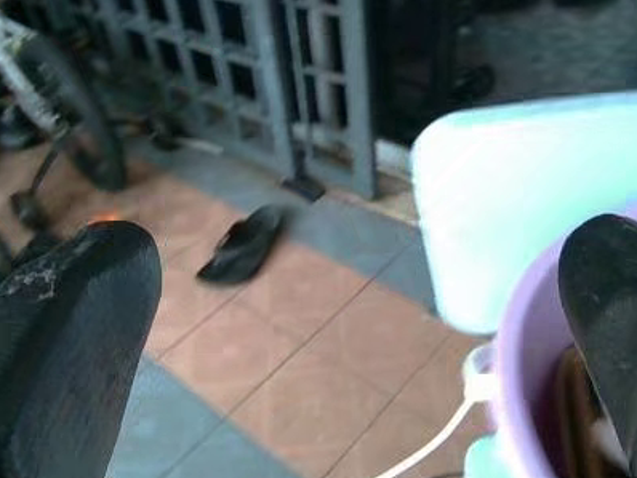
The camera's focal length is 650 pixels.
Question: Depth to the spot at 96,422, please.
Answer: roughly 0.077 meters

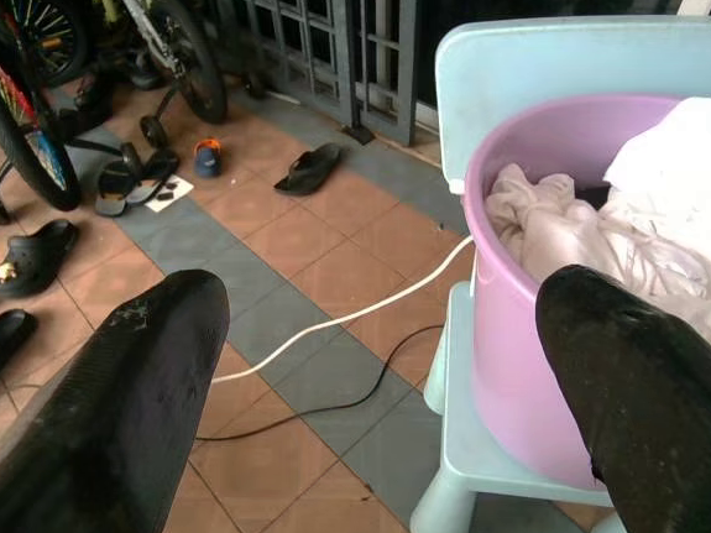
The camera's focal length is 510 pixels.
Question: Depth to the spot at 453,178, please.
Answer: roughly 0.578 meters

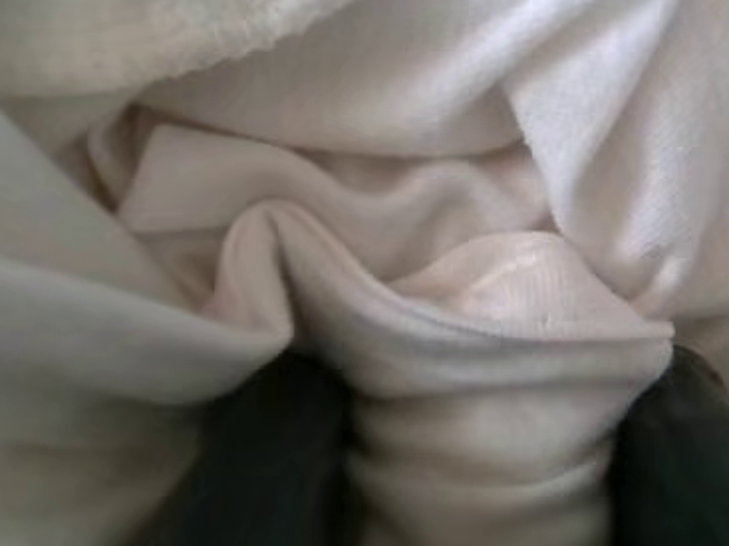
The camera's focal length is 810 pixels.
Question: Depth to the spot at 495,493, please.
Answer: roughly 0.075 meters

